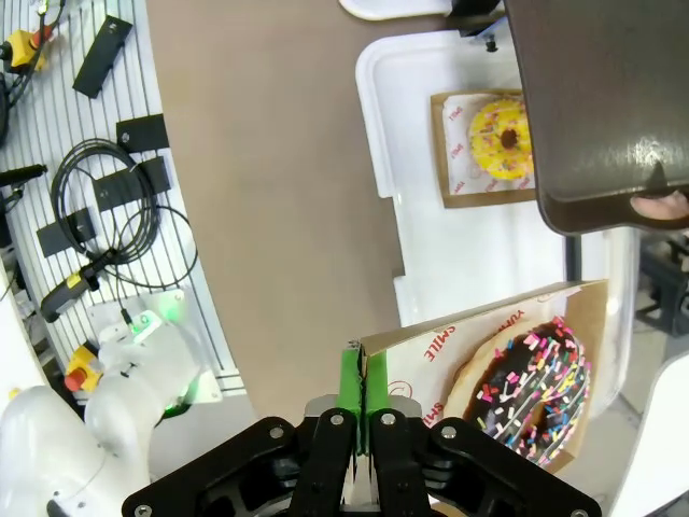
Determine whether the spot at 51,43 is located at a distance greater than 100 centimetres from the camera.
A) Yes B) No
B
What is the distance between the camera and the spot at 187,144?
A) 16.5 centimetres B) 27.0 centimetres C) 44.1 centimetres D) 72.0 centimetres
C
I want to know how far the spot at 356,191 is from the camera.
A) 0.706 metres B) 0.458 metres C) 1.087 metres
B
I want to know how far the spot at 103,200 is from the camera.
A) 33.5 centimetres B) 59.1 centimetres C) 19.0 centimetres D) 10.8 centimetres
B
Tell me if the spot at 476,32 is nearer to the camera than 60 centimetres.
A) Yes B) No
A
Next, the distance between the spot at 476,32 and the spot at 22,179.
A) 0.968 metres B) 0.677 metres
B
